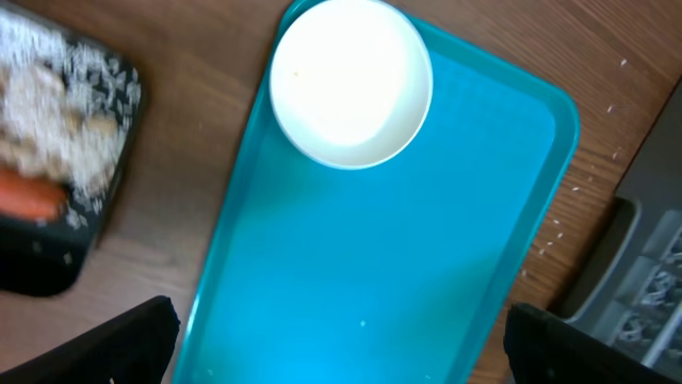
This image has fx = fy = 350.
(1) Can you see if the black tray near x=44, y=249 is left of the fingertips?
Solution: Yes
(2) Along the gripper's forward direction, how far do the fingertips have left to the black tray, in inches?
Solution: 6.1 inches
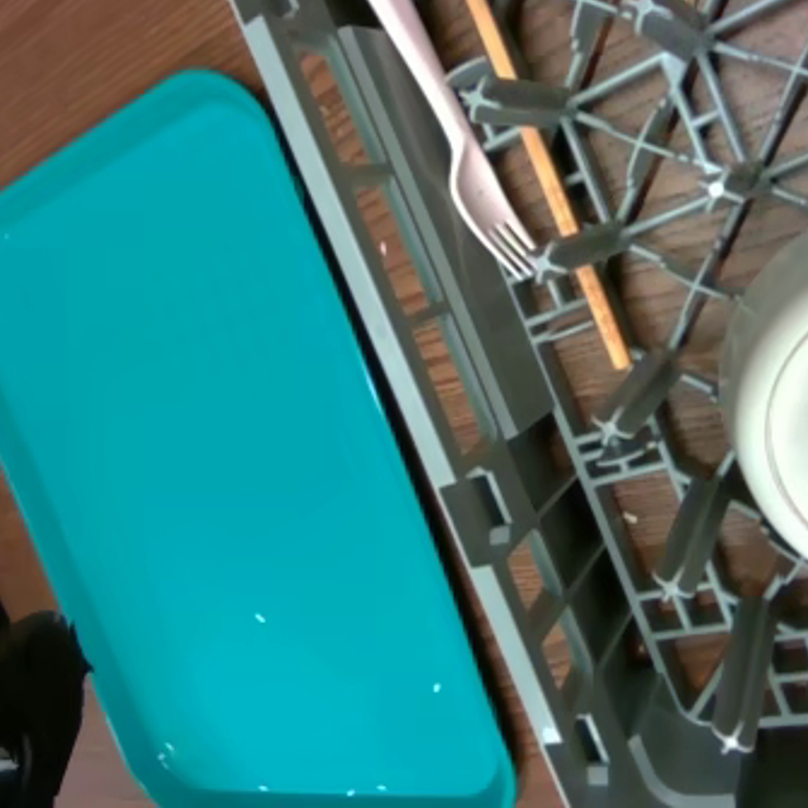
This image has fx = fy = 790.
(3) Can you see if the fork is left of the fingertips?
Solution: No
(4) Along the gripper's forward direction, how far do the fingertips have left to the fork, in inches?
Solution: 9.1 inches
